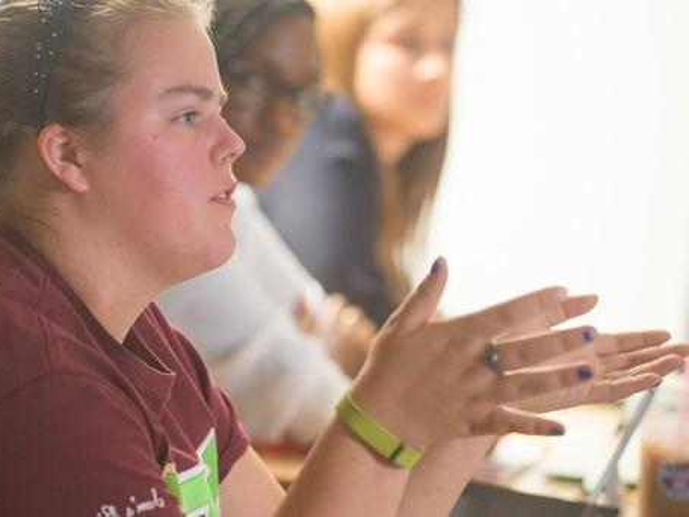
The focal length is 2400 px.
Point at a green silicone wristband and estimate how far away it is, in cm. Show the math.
Position in the image: (376, 436)
Opposite edges: (339, 405), (414, 464)
Apparent size = sqrt((414 - 339)**2 + (464 - 405)**2) = 95 px
Physical size ~ 6.6 cm
Distance = focal length * physical size / apparent size = 2400 * 6.6 / 95 = 166.7 cm
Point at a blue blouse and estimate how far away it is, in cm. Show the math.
Position in the image: (334, 206)
Opposite edges: (319, 103), (373, 321)
Apparent size = sqrt((373 - 319)**2 + (321 - 103)**2) = 225 px
Physical size ~ 34.3 cm
Distance = focal length * physical size / apparent size = 2400 * 34.3 / 225 = 365.9 cm
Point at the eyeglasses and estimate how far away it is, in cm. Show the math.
Position in the image: (266, 89)
Opposite edges: (224, 76), (315, 103)
Apparent size = sqrt((315 - 224)**2 + (103 - 76)**2) = 95 px
Physical size ~ 10.8 cm
Distance = focal length * physical size / apparent size = 2400 * 10.8 / 95 = 272.8 cm
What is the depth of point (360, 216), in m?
3.67
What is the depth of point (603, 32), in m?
3.58
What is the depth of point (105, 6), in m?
1.63
